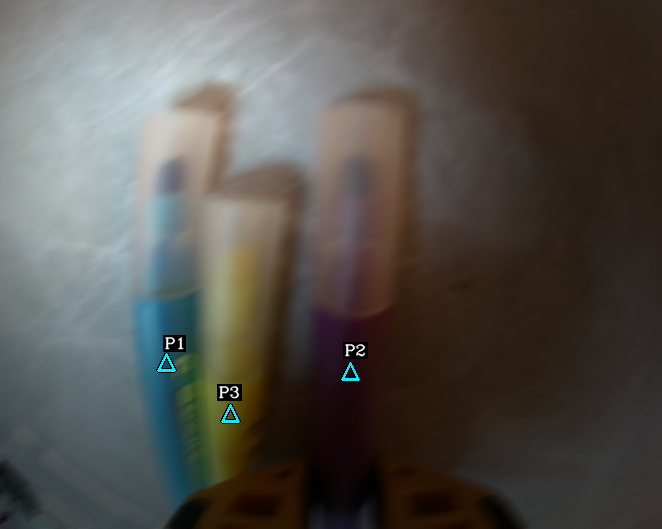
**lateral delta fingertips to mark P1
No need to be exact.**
left by 4 centimetres

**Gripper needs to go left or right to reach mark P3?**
left

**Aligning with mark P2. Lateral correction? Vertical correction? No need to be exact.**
right by 0 centimetres / up by 4 centimetres

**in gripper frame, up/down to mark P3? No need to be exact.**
up by 3 centimetres

